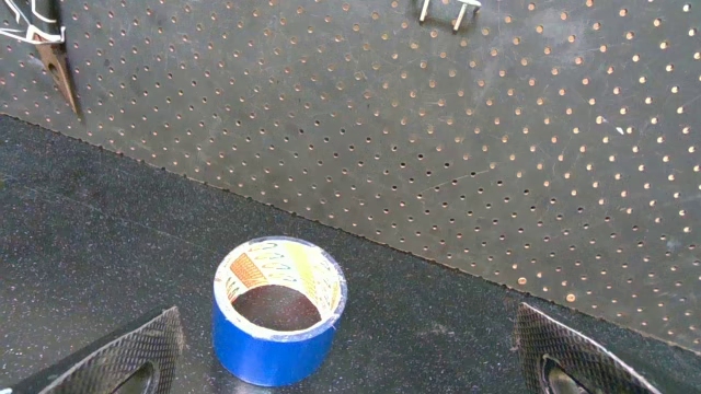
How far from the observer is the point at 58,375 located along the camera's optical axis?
0.207 ft

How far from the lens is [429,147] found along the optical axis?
0.330 m

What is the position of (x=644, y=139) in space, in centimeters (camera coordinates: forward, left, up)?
(29.5, -24.6, 5.1)

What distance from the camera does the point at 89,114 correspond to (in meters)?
0.386

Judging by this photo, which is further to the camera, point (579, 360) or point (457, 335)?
point (457, 335)

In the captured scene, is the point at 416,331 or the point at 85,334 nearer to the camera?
the point at 85,334

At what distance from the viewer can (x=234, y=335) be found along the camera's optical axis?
21.2 centimetres

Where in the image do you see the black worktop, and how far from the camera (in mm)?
(110, 219), 315 mm

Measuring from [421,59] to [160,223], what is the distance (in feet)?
0.895

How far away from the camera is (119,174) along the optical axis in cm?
36.9

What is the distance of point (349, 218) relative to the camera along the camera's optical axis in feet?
1.234

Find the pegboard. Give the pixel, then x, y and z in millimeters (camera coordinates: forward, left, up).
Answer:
(438, 164), at (335, -84, 34)

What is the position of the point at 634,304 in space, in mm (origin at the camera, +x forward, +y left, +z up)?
(357, -288, -105)

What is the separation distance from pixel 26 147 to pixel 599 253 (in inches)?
23.00

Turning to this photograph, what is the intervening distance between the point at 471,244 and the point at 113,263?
319 millimetres

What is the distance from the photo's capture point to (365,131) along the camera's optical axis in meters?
0.336

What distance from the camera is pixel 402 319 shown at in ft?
0.999

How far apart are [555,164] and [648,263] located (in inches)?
5.48
